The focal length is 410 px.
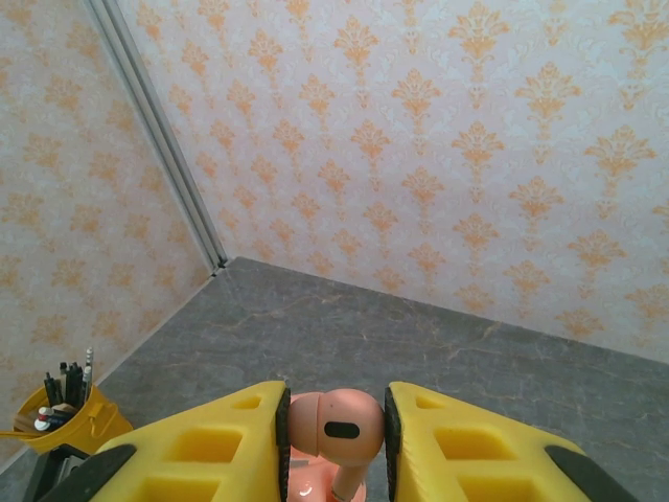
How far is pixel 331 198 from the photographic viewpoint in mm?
657

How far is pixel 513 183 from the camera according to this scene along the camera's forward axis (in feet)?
1.600

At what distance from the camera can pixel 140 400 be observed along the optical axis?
2.076ft

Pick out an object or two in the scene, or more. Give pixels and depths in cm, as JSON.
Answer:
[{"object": "cup", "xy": [68, 418], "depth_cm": 48.5}]

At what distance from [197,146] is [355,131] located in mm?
351

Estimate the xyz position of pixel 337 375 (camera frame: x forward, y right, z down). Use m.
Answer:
(0.600, -0.002, 0.189)

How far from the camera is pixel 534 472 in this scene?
5.6 cm

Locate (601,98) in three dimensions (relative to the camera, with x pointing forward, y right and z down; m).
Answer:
(0.392, 0.255, -0.144)

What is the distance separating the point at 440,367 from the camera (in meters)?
0.579

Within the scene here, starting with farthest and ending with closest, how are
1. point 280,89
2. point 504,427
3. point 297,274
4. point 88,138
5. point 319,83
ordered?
point 297,274 → point 88,138 → point 280,89 → point 319,83 → point 504,427

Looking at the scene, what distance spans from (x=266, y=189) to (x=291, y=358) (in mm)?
294

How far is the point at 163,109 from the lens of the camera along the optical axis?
2.430 feet

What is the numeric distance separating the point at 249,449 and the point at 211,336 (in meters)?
0.699

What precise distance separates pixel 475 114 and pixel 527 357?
0.338 metres

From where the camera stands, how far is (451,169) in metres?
0.520

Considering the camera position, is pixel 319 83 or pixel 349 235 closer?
pixel 319 83

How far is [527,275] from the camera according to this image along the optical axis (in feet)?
1.816

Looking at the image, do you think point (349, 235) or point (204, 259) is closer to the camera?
point (349, 235)
